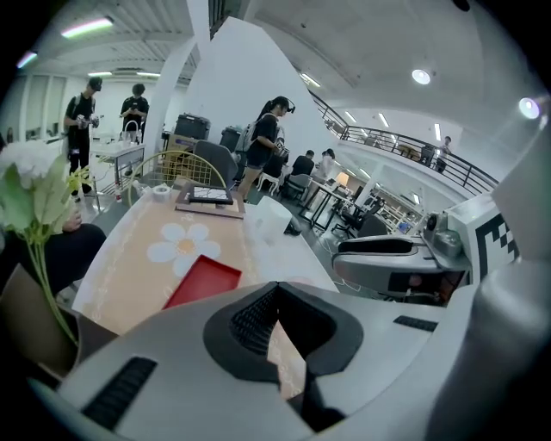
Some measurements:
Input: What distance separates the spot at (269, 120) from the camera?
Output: I'd say 1217 mm.
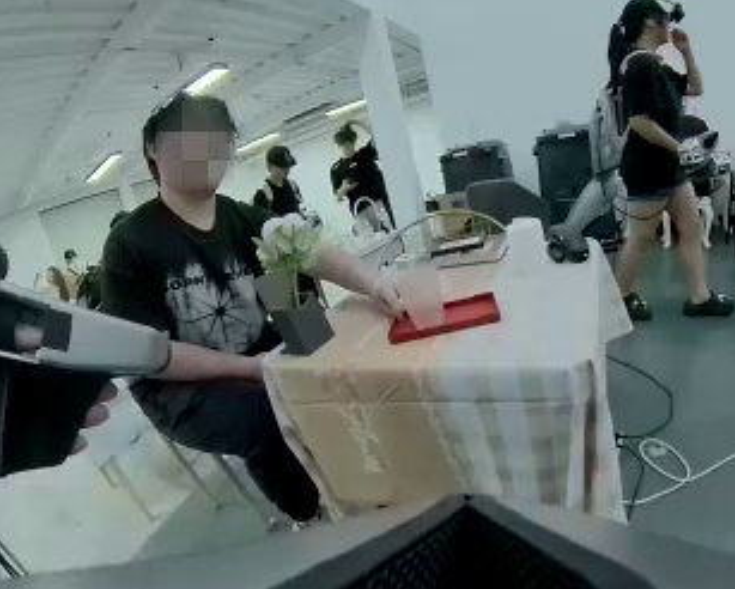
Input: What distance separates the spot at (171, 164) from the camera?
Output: I'd say 829 mm.
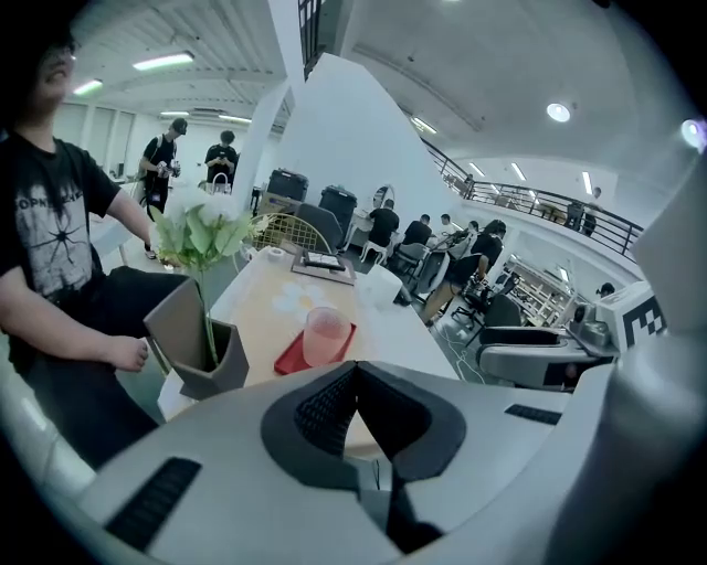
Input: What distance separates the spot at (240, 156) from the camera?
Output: I'd say 1630 mm.
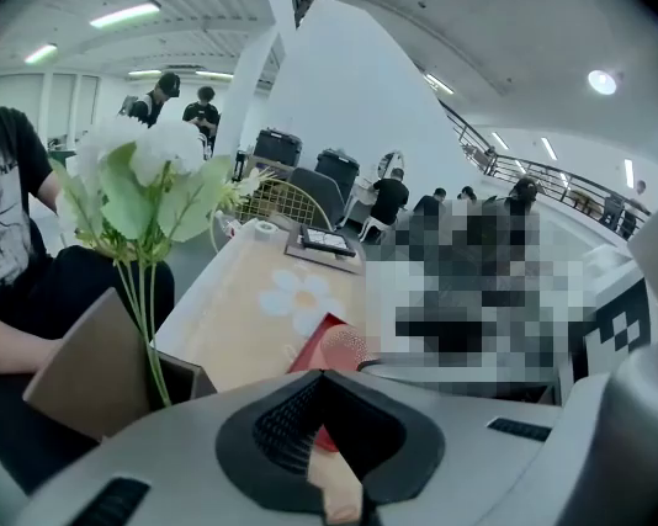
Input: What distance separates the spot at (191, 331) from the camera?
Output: I'd say 214 mm.
